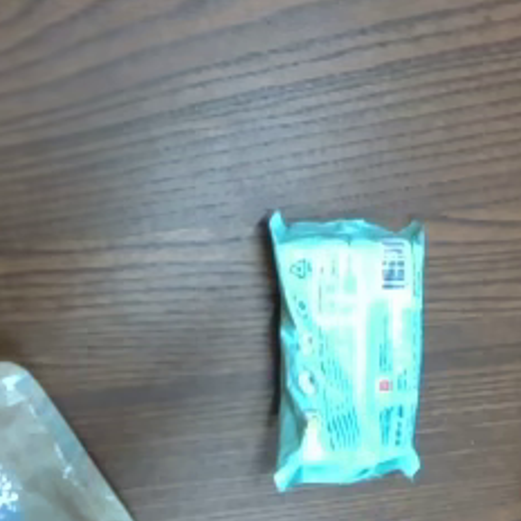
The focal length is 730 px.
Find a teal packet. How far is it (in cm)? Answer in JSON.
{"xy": [349, 266], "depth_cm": 34.8}
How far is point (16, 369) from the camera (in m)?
0.329
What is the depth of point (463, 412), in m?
0.389
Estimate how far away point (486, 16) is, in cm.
38.6
